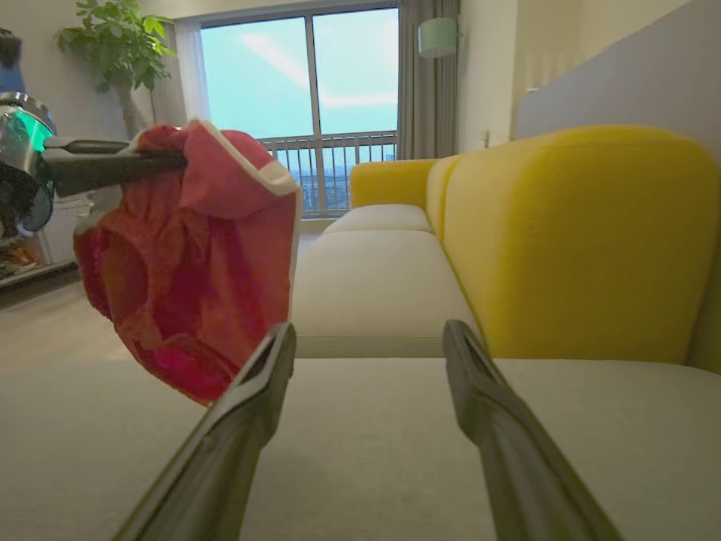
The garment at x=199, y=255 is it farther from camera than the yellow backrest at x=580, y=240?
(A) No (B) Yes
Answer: (A)
